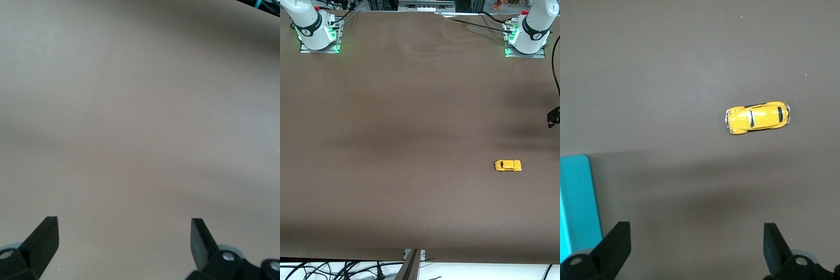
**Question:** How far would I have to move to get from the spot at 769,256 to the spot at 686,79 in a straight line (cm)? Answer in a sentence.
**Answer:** The distance is about 33.5cm.

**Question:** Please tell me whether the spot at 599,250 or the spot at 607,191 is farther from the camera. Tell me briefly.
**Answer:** The spot at 607,191, I'd say.

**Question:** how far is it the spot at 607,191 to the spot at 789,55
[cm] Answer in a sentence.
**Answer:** The distance is about 41.5cm.

